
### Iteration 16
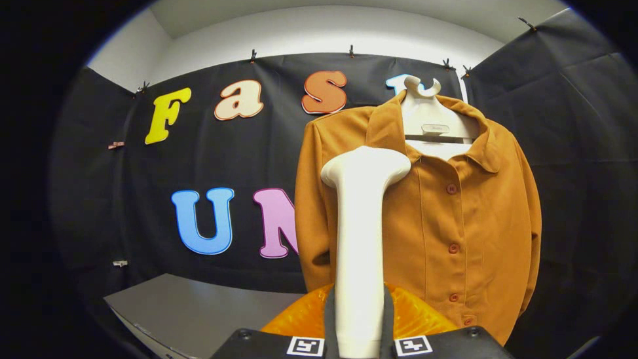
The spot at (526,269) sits 8.1 in from the camera.

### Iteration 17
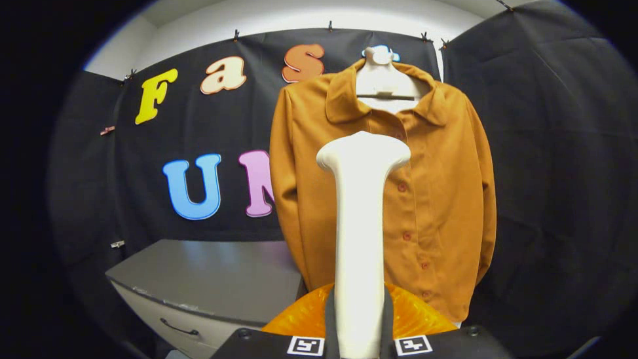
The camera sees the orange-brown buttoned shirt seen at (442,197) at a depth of 13.4 in.
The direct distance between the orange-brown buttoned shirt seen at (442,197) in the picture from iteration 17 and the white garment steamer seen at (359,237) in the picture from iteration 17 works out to 11.6 in.
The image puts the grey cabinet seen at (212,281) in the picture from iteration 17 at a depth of 13.0 in.

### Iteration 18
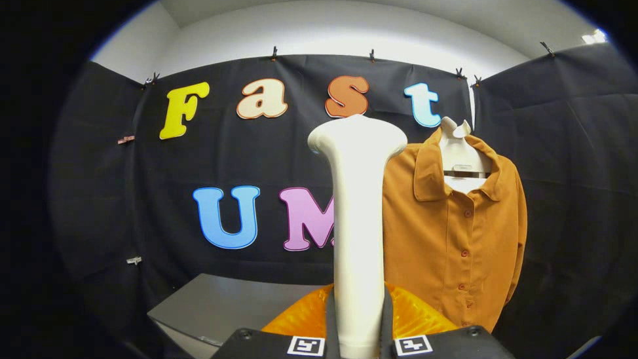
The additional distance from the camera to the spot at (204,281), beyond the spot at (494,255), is 7.9 in.
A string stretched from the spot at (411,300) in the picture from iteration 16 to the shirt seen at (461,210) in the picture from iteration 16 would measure 8.7 in.
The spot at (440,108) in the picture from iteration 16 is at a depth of 12.2 in.
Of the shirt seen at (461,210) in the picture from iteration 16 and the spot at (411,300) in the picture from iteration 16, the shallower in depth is the spot at (411,300) in the picture from iteration 16.
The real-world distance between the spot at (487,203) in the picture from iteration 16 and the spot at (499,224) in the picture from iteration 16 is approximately 1.9 in.
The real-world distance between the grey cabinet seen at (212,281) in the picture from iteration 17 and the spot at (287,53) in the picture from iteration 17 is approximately 42.1 in.
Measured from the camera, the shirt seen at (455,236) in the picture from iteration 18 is 13.4 in away.
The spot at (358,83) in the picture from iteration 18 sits 37.0 in from the camera.
